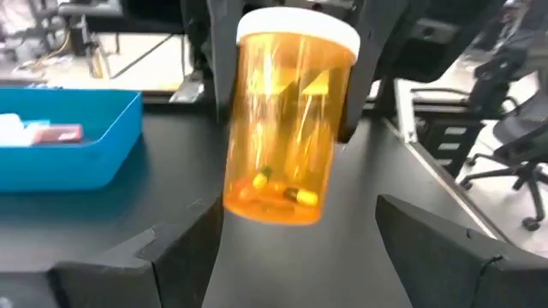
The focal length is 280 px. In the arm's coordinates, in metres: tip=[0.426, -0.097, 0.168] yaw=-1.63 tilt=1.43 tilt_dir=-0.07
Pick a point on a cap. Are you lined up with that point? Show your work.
Cap: at (298, 25)
Going straight down, the gripper lands at: (302, 204)
Offset right in the image ≈ -0.009 m
Offset up in the image ≈ 0.002 m
Image right, in the arm's axes = (cos(yaw), sin(yaw)) = (cos(-1.63), sin(-1.63)) = (-0.059, -0.998)
Image up, in the arm's axes = (-sin(yaw), cos(yaw)) = (0.998, -0.059)
Move = offset right × image right + offset up × image up = -0.009 × (-0.059, -0.998) + 0.002 × (0.998, -0.059) = (0.003, 0.009) m
Target = tip + move = (0.426, -0.097) + (0.003, 0.009) = (0.429, -0.088) m
Length of the move = √(0.003² + 0.009²) = 0.009 m
Lined up (within 0.02 m)? 0.009 < 0.02, so yes
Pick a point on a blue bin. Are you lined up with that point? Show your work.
Blue bin: at (103, 163)
Going straight down, the gripper lands at: (302, 204)
Offset right in the image ≈ -0.209 m
Offset up in the image ≈ 0.198 m
Image right, in the arm's axes = (cos(yaw), sin(yaw)) = (cos(-1.63), sin(-1.63)) = (-0.059, -0.998)
Image up, in the arm's axes = (-sin(yaw), cos(yaw)) = (0.998, -0.059)
Move = offset right × image right + offset up × image up = -0.209 × (-0.059, -0.998) + 0.198 × (0.998, -0.059) = (0.210, 0.197) m
Target = tip + move = (0.426, -0.097) + (0.210, 0.197) = (0.636, 0.100) m
Length of the move = √(0.210² + 0.197²) = 0.288 m
Lined up (within 0.02 m)? 0.288 ≥ 0.02, so no
